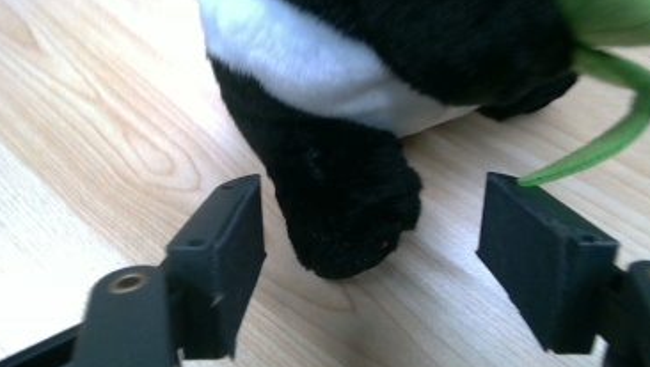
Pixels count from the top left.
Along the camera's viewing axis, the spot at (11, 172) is 15.8 centimetres out.
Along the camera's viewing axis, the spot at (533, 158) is 17.1 centimetres out.
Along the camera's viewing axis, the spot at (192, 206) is 15.4 centimetres out.
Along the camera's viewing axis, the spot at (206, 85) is 18.5 centimetres out.
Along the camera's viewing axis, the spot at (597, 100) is 19.1 centimetres out.
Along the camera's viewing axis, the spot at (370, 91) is 9.6 centimetres out.
